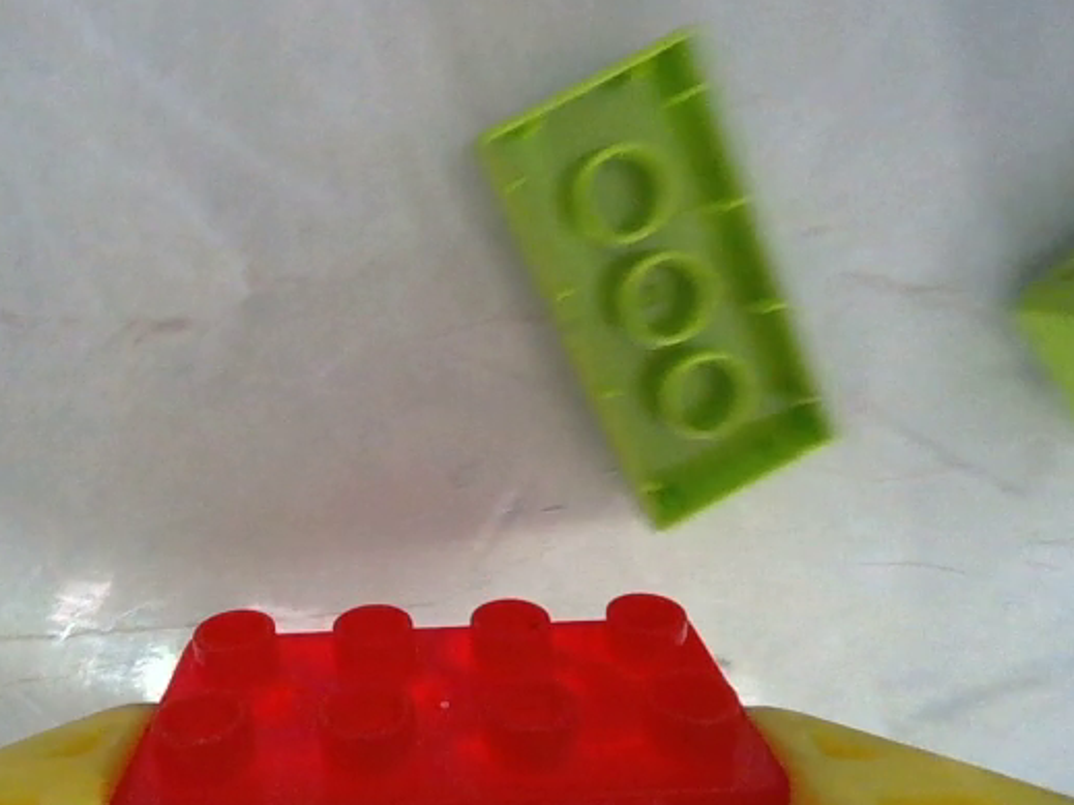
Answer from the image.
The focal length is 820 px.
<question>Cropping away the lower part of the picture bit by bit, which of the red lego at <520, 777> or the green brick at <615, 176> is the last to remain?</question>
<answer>the green brick</answer>
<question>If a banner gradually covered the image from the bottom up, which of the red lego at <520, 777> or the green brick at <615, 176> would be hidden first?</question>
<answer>the red lego</answer>
